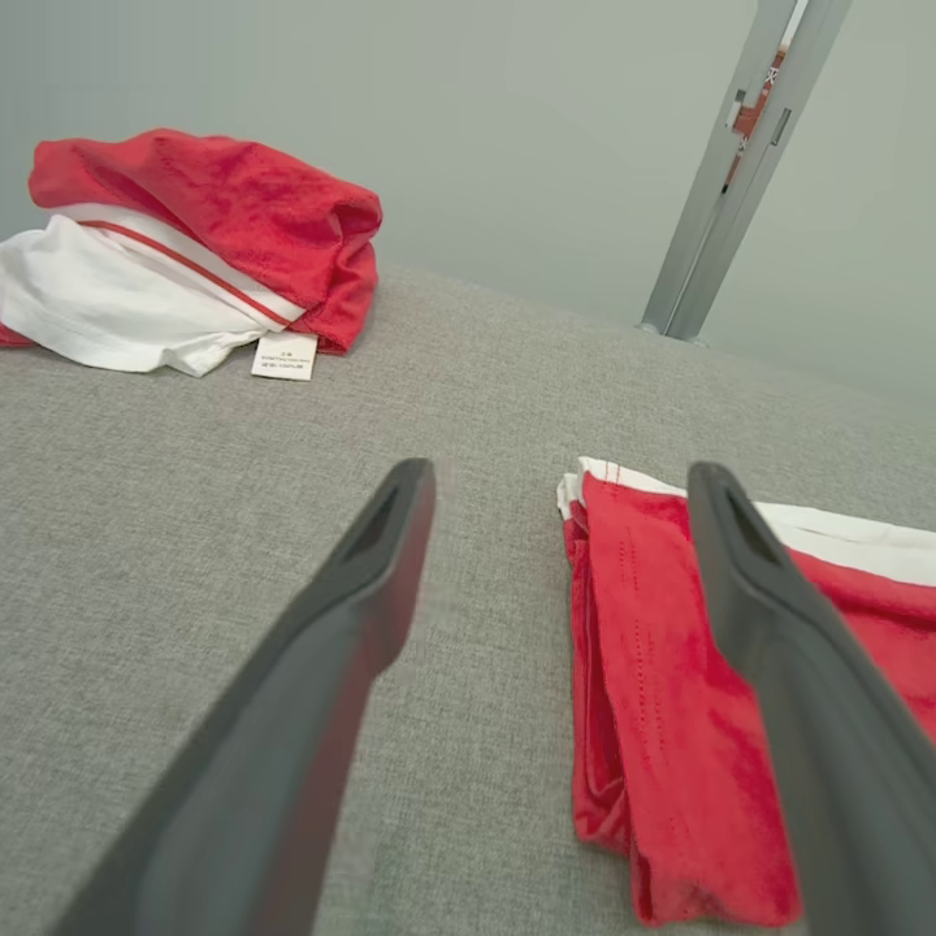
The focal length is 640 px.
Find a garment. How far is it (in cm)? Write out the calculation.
Position in the image: (203, 245)
Endpoints: (108, 368), (119, 143)
Size in the image = √((119 - 108)² + (368 - 143)²) = 225 px
True size ≈ 9.8 cm
Distance from the camera = focal length × true size / size in the image = 640 × 9.8 / 225 = 27.9 cm
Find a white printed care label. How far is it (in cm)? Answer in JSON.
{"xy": [284, 359], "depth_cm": 29.9}
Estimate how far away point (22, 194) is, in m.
0.732
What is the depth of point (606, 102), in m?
0.632
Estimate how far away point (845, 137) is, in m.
0.633
